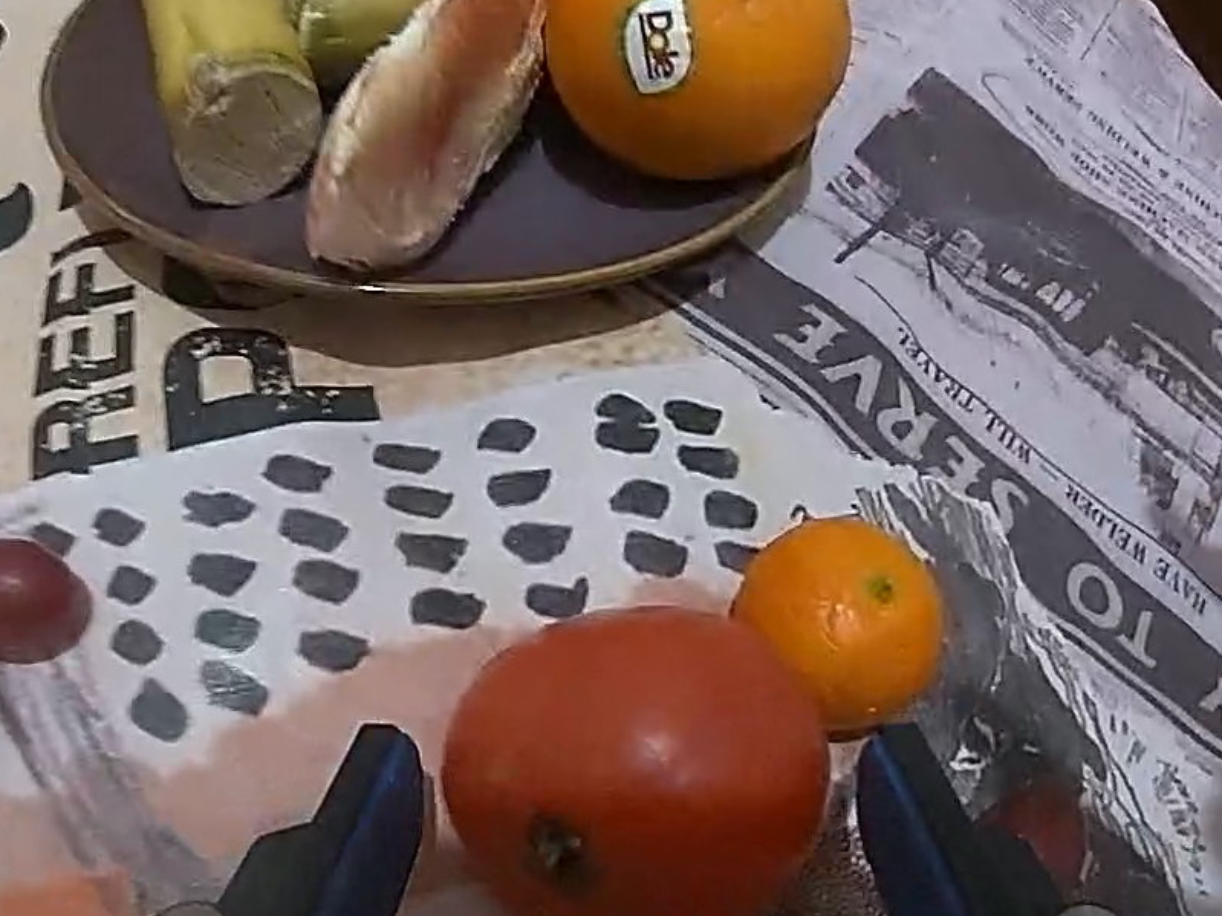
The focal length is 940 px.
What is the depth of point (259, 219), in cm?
17.3
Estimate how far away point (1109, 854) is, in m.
0.152
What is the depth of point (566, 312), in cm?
18.6
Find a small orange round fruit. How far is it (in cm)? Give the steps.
Location: (841, 598)
Edges: (782, 535), (918, 696)
Span in the image = √((918 − 782)² + (696 − 535)²) = 211 px
Actual span ≈ 3.3 cm
Depth = focal length × actual span ÷ span in the image = 940 × 3.3 ÷ 211 = 14.7 cm
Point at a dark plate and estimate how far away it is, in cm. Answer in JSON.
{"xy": [552, 219], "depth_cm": 19.5}
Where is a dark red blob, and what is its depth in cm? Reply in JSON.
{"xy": [0, 598], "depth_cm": 12.7}
